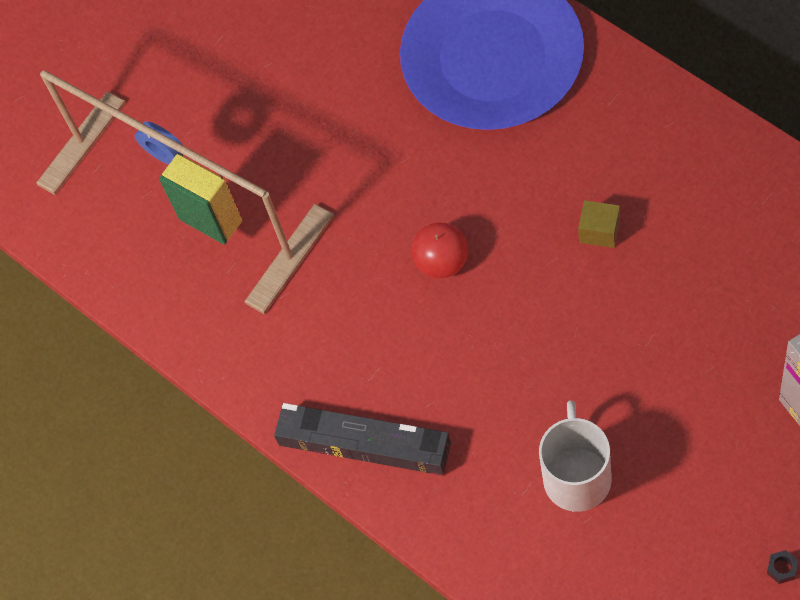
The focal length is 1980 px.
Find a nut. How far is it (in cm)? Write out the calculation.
Pixel: (786, 558)
Opposite edges: (779, 583), (785, 550)
Apparent size = sqrt((785 - 779)^2 + (583 - 550)^2) = 34 px
True size ≈ 4.0 cm
Distance from the camera = focal length * true size / apparent size = 1980 * 4.0 / 34 = 232.9 cm
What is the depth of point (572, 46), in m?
2.593
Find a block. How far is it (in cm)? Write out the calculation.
Pixel: (599, 224)
Opposite edges: (596, 244), (602, 203)
Apparent size = sqrt((602 - 596)^2 + (244 - 203)^2) = 41 px
True size ≈ 5.2 cm
Distance from the camera = focal length * true size / apparent size = 1980 * 5.2 / 41 = 251.1 cm
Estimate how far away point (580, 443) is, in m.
2.362
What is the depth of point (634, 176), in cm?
252.3
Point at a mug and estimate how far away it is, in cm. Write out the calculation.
Pixel: (575, 463)
Opposite edges: (567, 402), (582, 510)
Apparent size = sqrt((582 - 567)^2 + (510 - 402)^2) = 109 px
True size ≈ 13.0 cm
Distance from the camera = focal length * true size / apparent size = 1980 * 13.0 / 109 = 236.1 cm
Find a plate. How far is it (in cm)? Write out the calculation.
Pixel: (491, 59)
Opposite edges: (401, 65), (580, 65)
Apparent size = 580 - 401 = 179 px
True size ≈ 23.5 cm
Distance from the camera = focal length * true size / apparent size = 1980 * 23.5 / 179 = 259.9 cm
